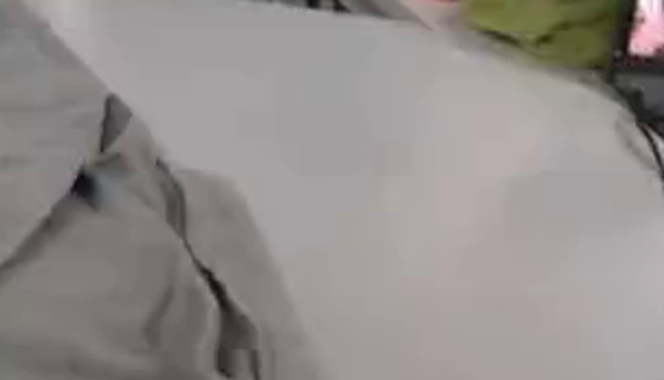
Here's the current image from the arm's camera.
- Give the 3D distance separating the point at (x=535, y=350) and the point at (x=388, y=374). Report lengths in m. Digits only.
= 0.083
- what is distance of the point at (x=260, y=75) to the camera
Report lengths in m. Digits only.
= 0.542
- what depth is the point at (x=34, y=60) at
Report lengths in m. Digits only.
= 0.447
